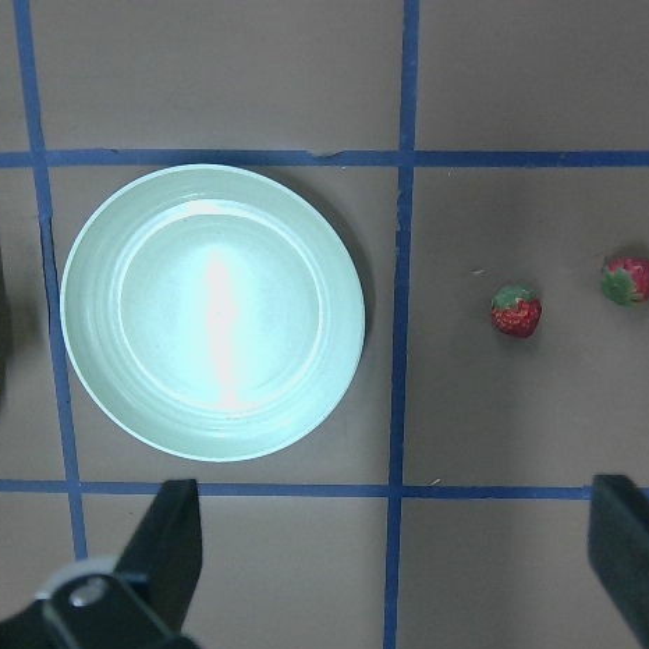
Operator: What is the distance that the fingertips are from the plate seen at (213, 298)? Reply in plain English.
Robot: Straight-line range from the fingertips to the plate seen at (213, 298): 30.3 cm.
